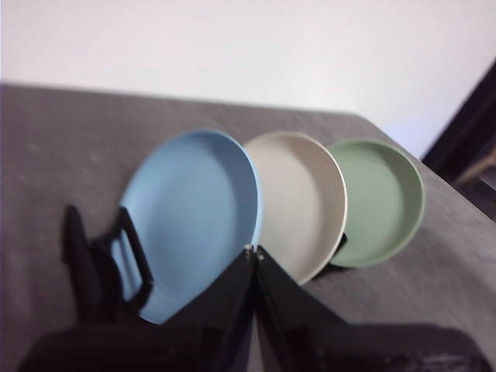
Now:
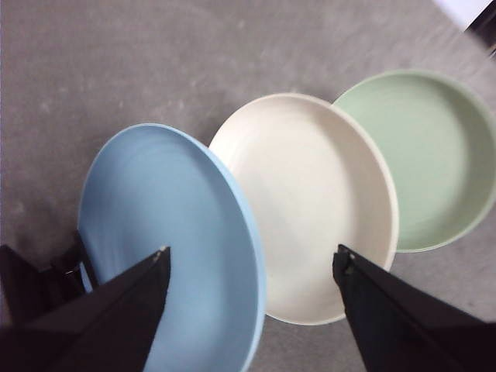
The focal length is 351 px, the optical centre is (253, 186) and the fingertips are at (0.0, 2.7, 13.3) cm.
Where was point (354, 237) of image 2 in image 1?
[321, 227]
